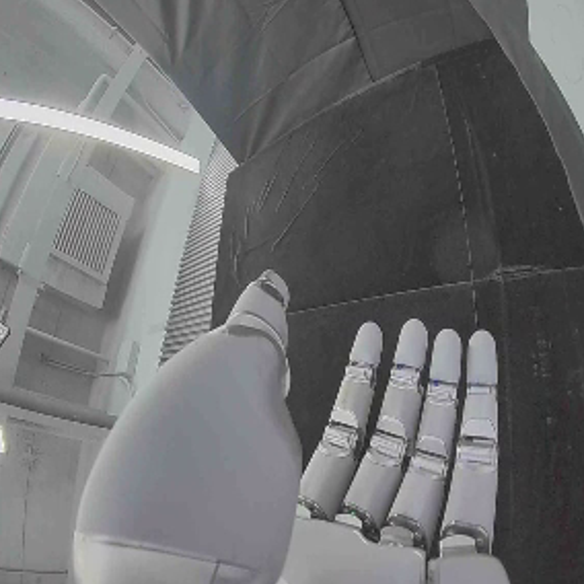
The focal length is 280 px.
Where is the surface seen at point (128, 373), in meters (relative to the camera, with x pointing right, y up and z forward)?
(-0.945, -0.348, 1.432)

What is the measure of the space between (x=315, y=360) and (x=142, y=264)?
6.138ft

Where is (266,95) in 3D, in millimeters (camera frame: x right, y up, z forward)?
(-105, 704, 1169)

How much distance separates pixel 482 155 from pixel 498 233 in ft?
0.68

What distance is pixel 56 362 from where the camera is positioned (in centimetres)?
156.1

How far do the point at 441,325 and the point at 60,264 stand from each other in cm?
215.4

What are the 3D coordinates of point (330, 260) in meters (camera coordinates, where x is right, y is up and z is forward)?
(0.118, 0.081, 0.885)

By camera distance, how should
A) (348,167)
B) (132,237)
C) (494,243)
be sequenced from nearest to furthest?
(494,243), (348,167), (132,237)

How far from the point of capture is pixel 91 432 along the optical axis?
1.20 m

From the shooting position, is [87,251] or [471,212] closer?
[471,212]

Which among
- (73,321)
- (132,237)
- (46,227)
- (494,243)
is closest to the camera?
(494,243)

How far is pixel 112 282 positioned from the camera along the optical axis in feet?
6.61

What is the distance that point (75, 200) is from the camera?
167.1cm

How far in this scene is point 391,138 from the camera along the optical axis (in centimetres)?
89.0

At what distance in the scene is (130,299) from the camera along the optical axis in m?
2.02

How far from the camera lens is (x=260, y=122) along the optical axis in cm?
127.1

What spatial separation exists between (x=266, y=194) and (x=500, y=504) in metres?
1.15

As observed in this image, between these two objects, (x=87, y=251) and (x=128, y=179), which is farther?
(x=128, y=179)

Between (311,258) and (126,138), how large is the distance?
4.443ft

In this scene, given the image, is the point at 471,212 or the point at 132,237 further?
the point at 132,237

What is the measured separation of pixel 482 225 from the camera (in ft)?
2.13

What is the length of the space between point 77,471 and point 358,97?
8.300 feet

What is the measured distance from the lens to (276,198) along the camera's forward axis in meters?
1.13
